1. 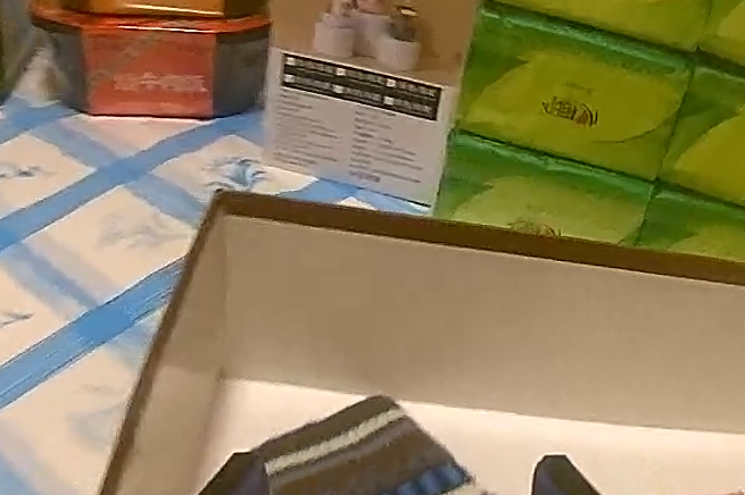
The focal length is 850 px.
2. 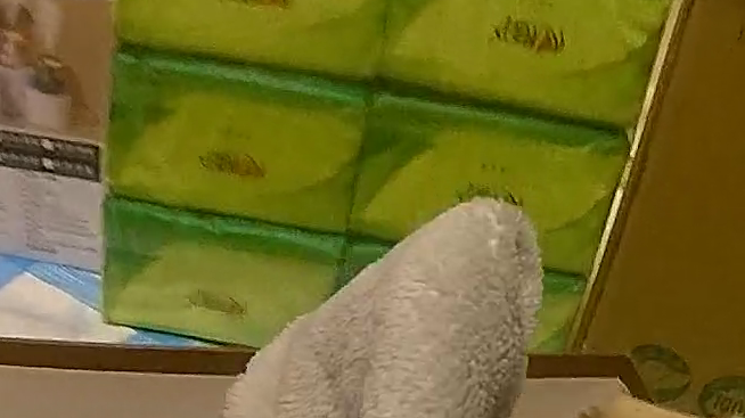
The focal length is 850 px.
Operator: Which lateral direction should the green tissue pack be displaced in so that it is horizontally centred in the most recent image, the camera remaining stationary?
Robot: right
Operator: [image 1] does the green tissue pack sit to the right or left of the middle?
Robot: right
